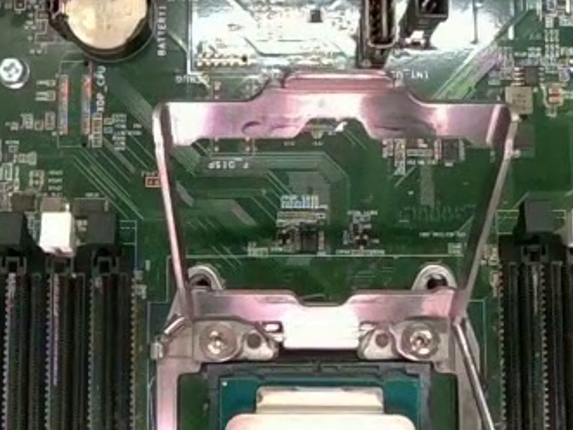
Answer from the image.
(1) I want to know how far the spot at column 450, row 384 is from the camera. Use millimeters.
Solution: 161 mm.
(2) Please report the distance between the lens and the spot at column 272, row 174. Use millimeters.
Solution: 166 mm.
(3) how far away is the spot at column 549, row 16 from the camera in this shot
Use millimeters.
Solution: 170 mm.
